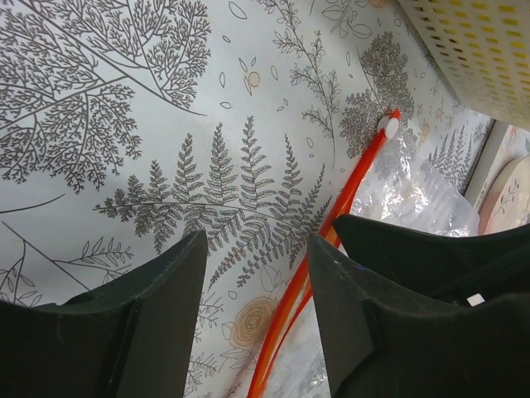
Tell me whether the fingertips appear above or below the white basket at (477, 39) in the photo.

In the photo, the fingertips are below the white basket at (477, 39).

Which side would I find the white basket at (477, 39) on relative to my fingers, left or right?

Right, as far as I can tell.

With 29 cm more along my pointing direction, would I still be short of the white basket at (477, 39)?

no

